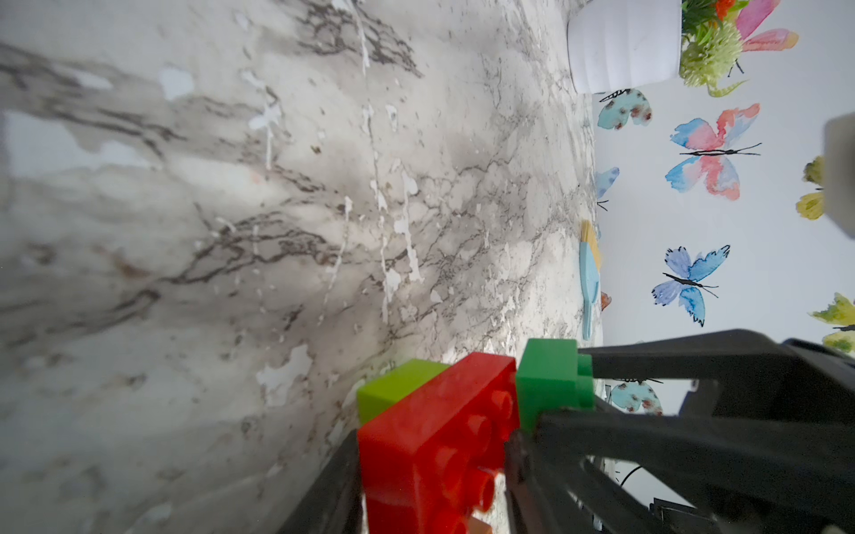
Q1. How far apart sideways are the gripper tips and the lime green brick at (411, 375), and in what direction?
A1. Left by 0.007 m.

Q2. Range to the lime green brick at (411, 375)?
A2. 0.102 m.

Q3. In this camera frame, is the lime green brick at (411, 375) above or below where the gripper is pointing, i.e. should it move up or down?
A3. Up.

